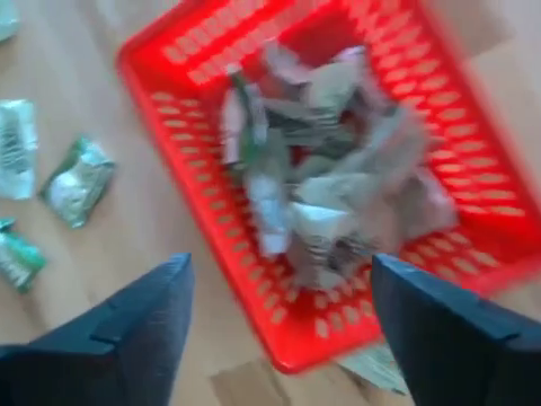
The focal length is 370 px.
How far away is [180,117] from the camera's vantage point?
6.66 inches

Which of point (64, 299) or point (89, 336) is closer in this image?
point (89, 336)

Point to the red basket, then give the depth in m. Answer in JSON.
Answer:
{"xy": [415, 134], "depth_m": 0.163}

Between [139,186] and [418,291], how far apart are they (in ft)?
0.569

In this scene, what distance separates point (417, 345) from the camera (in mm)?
84

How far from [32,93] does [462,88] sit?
0.237 m

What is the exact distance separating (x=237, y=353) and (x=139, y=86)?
5.96 inches

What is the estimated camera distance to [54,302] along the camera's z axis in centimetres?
22.8

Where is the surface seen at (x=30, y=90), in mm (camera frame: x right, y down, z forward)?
(-151, -71, 222)

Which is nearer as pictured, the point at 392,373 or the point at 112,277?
the point at 392,373

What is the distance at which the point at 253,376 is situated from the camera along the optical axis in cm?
20.9

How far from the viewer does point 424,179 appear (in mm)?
176

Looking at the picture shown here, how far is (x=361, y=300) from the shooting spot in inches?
6.44

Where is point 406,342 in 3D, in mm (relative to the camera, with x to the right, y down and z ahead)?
(32, 33, 88)

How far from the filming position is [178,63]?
16.9cm

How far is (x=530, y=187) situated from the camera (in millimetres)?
129

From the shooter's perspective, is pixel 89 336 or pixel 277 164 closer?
pixel 89 336

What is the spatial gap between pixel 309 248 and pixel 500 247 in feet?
0.254
